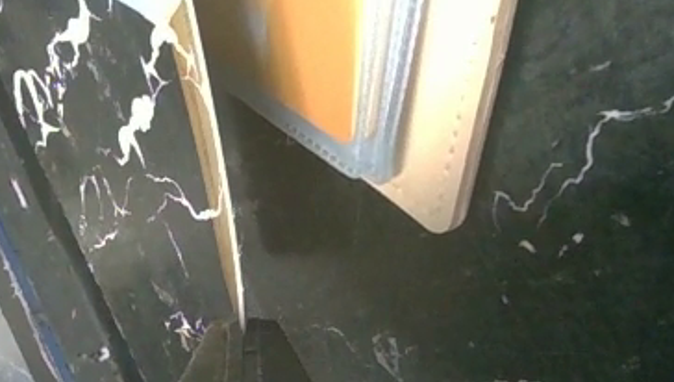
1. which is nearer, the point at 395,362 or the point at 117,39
the point at 395,362
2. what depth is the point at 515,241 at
~4.9 inches
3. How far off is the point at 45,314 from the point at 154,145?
~7.3 inches
